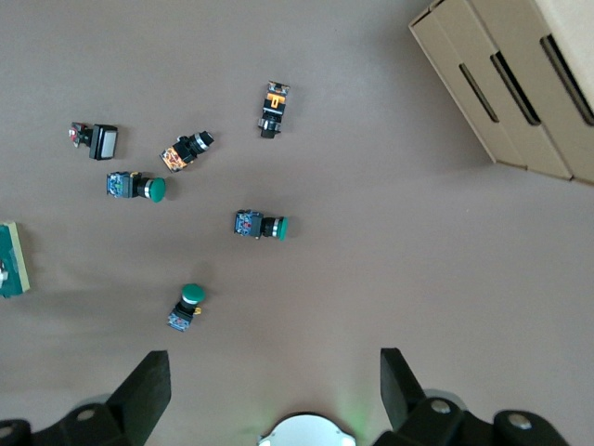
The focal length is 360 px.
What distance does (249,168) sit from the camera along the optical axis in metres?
0.553

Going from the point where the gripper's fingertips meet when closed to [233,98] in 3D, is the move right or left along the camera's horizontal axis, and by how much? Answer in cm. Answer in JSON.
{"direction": "left", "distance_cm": 8.5}

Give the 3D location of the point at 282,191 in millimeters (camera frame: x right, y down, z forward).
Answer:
(-26, -51, 564)

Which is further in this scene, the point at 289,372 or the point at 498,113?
the point at 289,372

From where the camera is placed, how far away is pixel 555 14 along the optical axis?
26.6 cm

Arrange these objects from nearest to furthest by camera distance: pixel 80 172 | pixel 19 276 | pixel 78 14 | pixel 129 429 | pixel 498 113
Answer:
pixel 129 429, pixel 498 113, pixel 78 14, pixel 80 172, pixel 19 276

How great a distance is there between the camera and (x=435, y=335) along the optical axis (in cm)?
63.7

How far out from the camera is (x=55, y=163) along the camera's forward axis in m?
0.552

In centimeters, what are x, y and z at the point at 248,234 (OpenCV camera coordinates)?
(-7.8, 1.6, 55.4)

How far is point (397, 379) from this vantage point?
12.3cm

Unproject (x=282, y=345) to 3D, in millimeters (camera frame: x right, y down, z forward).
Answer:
(-30, 217, 644)

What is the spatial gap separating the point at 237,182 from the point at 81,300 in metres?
0.352

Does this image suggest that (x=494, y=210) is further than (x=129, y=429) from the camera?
Yes

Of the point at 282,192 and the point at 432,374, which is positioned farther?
the point at 432,374

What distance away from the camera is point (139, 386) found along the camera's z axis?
12.0 cm

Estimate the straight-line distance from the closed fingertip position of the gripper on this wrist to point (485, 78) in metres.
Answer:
0.397

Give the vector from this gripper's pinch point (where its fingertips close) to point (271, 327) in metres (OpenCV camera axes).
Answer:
(-0.038, 0.122, 0.471)

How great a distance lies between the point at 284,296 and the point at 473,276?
0.322 metres

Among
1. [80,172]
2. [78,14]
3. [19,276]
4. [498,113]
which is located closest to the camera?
[498,113]

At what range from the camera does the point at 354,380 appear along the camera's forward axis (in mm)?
666

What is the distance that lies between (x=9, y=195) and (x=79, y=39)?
0.271 meters

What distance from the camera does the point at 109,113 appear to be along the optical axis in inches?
20.88

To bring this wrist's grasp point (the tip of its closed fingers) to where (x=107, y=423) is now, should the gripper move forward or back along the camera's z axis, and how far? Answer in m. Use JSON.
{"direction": "back", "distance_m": 0.065}

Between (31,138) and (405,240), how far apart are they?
60.3 cm

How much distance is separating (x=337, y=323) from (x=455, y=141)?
1.167ft

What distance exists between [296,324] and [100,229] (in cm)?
36.5

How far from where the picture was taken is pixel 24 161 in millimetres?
551
